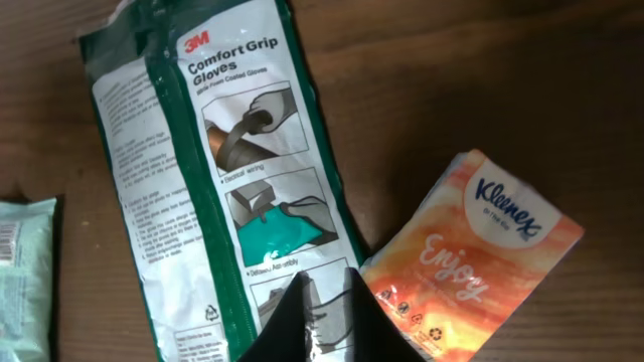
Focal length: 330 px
Operator: Which one is farther, camera-wise: the point at <420, 284> or the point at <181, 347>?
Robot: the point at <181, 347>
